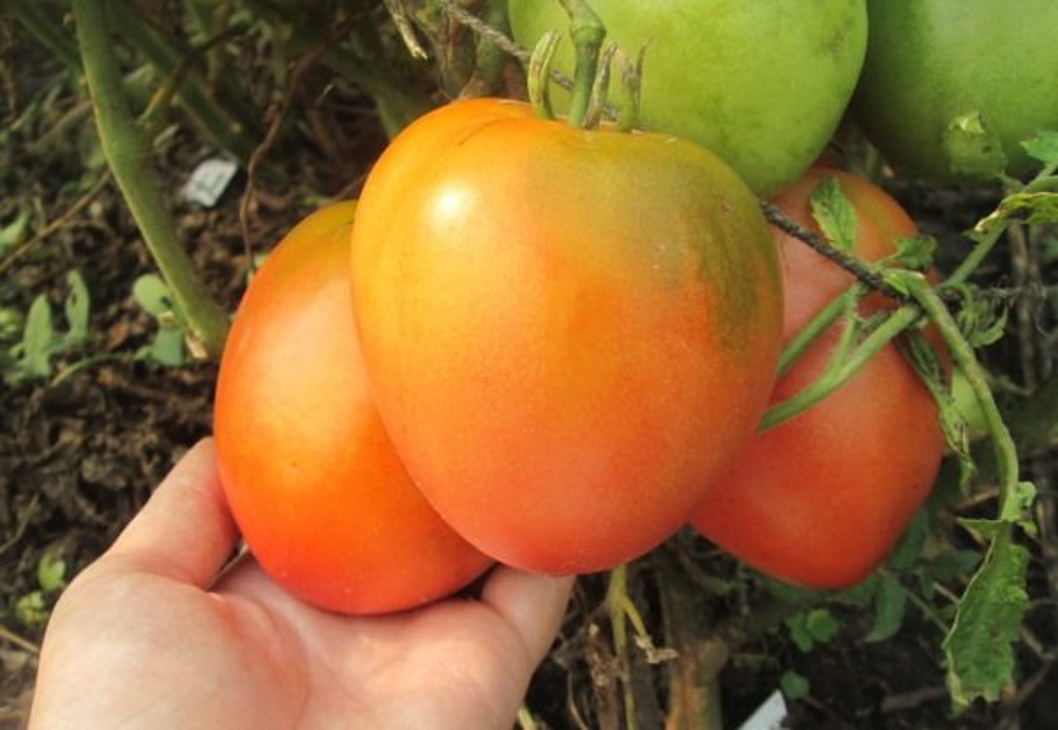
How much is the width of the tomato at (561, 328)? (in cm) roughly 8.3 centimeters
depth of the tomato at (561, 328)
(in cm) Around 35.7 centimeters.
How far would I have to move to get from the tomato at (561, 328) to the tomato stem at (977, 390) in a straight line? (in cm) roughly 10.1 centimeters
